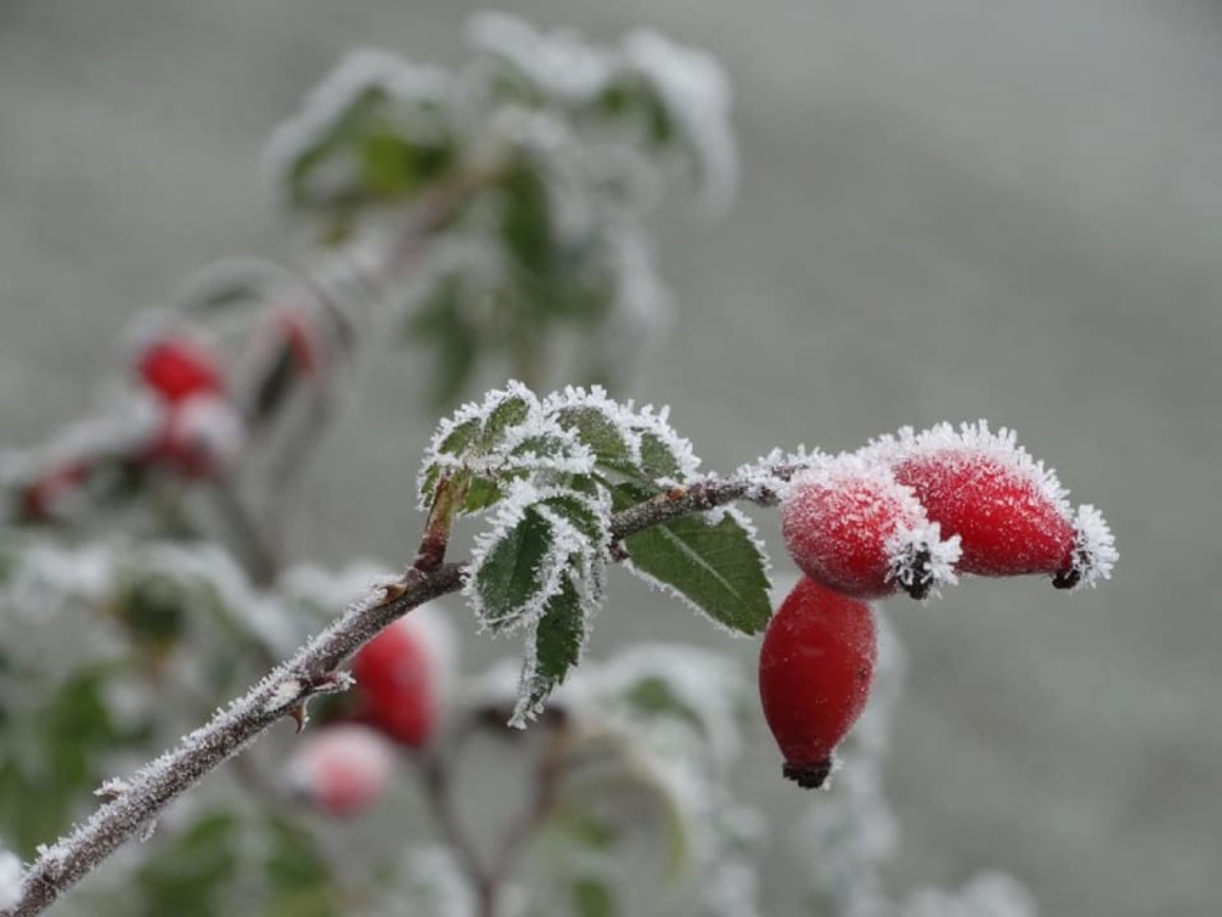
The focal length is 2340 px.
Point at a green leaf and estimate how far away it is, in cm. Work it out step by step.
Position in the image: (554, 647)
Endpoints: (522, 722), (575, 586)
Span in pixels = √((575 − 522)² + (722 − 586)²) = 146 px
Real span ≈ 1.3 cm
Distance = focal length × real span / span in pixels = 2340 × 1.3 / 146 = 20.8 cm
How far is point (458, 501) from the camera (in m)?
0.215
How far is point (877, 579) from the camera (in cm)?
20.1
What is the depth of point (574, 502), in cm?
20.9
